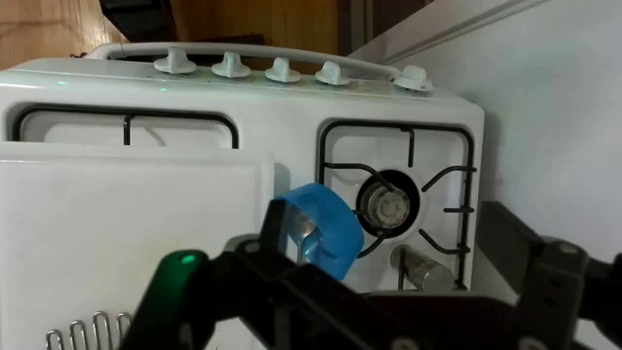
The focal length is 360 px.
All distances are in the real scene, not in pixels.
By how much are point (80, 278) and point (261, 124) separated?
252mm

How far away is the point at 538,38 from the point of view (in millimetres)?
476

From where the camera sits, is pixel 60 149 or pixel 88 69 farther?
pixel 88 69

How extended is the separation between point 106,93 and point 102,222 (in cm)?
14.0

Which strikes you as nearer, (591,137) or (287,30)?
(591,137)

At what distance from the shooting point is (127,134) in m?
0.403

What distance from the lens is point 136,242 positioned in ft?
1.228

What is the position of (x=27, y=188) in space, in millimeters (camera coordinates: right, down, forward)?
(-275, 12, 344)

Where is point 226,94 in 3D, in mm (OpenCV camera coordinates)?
(-103, -97, 422)

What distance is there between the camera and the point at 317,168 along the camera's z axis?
46.1 cm

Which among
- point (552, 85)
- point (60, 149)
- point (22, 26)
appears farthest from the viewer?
point (22, 26)

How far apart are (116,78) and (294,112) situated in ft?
0.669

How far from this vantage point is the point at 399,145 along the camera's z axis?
499 mm

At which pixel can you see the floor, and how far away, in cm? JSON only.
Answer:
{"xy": [272, 22], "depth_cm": 133.2}

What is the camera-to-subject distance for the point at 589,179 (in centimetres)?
41.2

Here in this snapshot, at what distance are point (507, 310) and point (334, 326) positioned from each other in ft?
0.147

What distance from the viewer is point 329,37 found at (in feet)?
4.569

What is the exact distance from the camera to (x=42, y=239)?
35.1 centimetres
